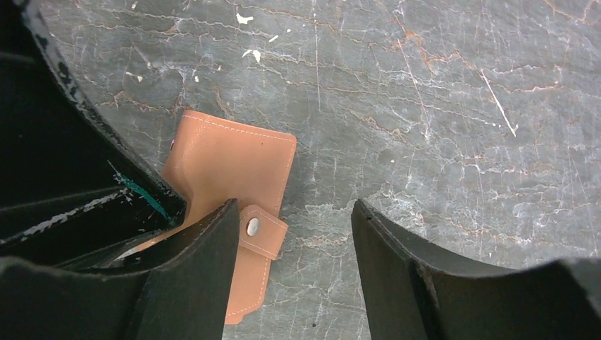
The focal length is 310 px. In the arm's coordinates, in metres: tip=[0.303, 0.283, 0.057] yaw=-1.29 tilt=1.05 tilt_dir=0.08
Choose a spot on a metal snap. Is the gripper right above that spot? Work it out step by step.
Metal snap: pixel (253, 223)
Where the gripper would land: (282, 205)
Error right in the image ≈ -0.018 m
Error up in the image ≈ -0.008 m
Image right, in the arm's axes = (cos(yaw), sin(yaw)) = (cos(-1.29), sin(-1.29)) = (0.277, -0.961)
Image up, in the arm's axes = (-sin(yaw), cos(yaw)) = (0.961, 0.277)
Move = error right · image right + error up · image up = -0.018 · (0.277, -0.961) + (-0.008) · (0.961, 0.277) = (-0.013, 0.015) m
Target = tip + move = (0.303, 0.283) + (-0.013, 0.015) = (0.290, 0.298) m
Distance to move = √((-0.013)² + 0.015²) = 0.01985 m
Lined up (within 0.02 m)? 0.01985 < 0.02, so yes
